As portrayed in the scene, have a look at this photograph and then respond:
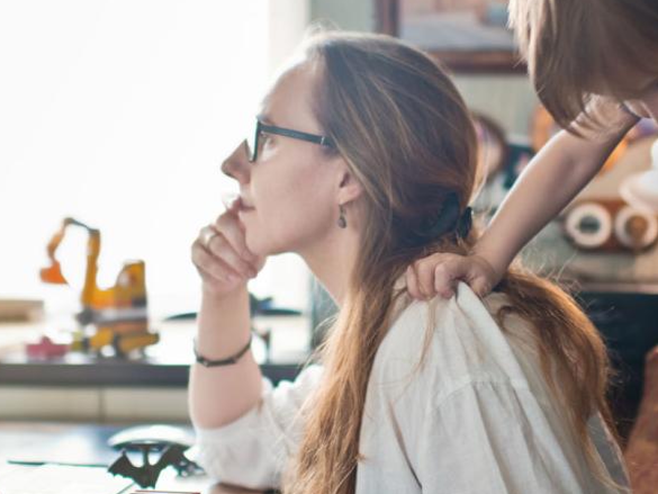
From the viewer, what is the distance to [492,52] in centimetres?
303

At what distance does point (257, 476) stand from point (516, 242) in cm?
48

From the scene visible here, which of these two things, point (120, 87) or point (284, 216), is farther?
point (120, 87)

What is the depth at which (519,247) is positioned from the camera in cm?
139

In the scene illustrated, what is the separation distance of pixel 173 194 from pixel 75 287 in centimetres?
65

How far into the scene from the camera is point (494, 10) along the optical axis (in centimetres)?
302

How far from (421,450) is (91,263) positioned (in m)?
1.61

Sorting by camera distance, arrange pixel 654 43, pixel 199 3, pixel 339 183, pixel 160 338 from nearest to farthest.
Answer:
1. pixel 654 43
2. pixel 339 183
3. pixel 160 338
4. pixel 199 3

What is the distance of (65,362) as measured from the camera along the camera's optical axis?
2532 millimetres

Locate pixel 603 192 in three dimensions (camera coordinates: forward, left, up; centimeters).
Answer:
(297, -68, 13)

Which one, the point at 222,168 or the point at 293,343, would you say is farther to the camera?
the point at 293,343

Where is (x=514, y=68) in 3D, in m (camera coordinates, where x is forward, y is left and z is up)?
(3.02, -0.47, 0.45)

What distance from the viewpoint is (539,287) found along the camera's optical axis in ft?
4.54

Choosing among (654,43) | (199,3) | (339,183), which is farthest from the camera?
(199,3)

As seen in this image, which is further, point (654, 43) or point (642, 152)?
point (642, 152)

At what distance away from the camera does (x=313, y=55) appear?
151 centimetres

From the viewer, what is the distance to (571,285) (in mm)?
1639

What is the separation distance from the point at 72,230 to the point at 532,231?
85.4 inches

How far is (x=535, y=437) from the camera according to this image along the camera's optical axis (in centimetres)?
116

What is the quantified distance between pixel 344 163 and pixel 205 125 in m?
2.09

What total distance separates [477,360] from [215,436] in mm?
543

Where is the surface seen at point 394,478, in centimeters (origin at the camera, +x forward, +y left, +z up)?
(124, -7, -24)

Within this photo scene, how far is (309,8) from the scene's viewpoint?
3162 mm
